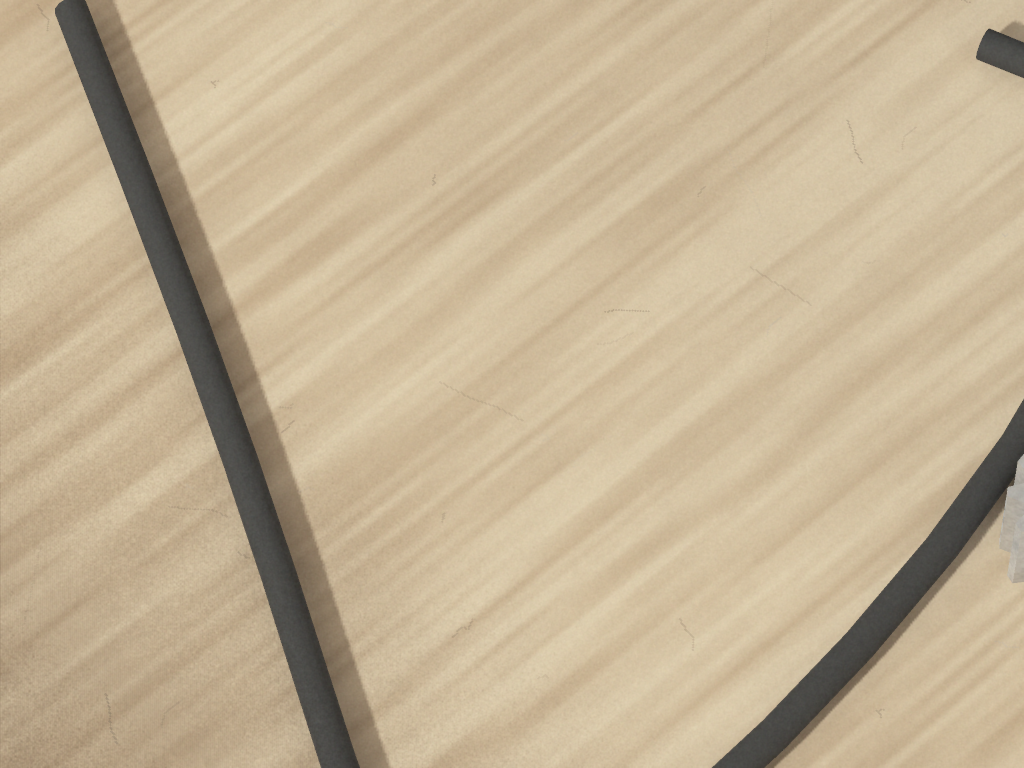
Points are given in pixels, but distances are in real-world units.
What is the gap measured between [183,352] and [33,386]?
0.03 meters

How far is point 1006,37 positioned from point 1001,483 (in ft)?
0.33

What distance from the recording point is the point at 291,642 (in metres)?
0.85

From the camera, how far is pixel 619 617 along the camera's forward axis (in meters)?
0.86

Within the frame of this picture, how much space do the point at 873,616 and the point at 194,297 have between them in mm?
145

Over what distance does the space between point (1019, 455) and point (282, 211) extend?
5.96 inches

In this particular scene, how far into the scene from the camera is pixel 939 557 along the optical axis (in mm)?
857

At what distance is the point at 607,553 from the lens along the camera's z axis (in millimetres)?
865

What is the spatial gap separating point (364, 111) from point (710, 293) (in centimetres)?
8.0

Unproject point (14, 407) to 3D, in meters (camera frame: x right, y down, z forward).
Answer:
(-0.094, 0.004, 0.883)

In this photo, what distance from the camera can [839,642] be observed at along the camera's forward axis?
84.9 centimetres

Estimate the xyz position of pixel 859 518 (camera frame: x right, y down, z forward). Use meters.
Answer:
(0.065, 0.025, 0.869)

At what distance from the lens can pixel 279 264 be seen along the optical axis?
899 mm

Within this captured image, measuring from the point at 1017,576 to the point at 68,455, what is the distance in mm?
179

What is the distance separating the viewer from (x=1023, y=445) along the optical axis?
0.87 m

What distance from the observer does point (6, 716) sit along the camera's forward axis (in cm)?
84.9

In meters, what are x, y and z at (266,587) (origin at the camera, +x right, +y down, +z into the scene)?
(-0.045, 0.037, 0.857)

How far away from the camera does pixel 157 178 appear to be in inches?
35.82
